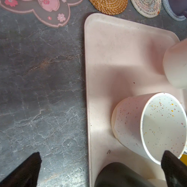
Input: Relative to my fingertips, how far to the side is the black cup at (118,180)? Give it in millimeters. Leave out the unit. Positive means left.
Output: -27
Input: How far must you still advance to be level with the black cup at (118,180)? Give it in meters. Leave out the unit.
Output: 0.046
